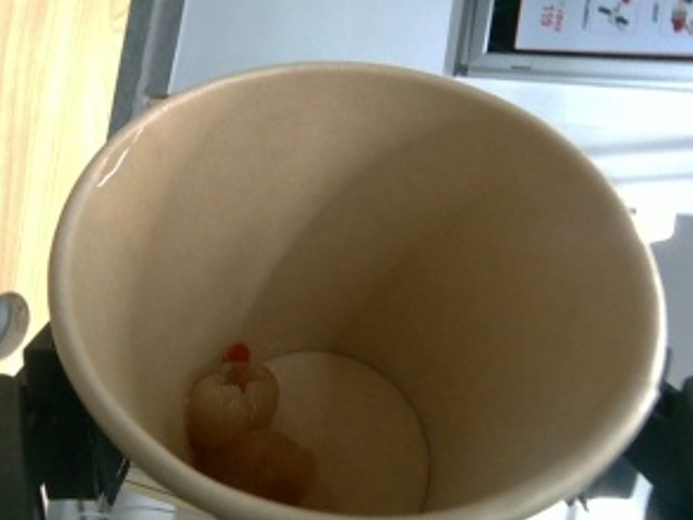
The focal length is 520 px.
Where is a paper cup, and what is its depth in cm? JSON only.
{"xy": [355, 291], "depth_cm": 15.4}
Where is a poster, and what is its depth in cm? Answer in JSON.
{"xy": [644, 10], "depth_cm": 125.4}
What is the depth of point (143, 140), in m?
0.087
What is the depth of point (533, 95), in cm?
136.0
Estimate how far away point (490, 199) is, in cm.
10.1
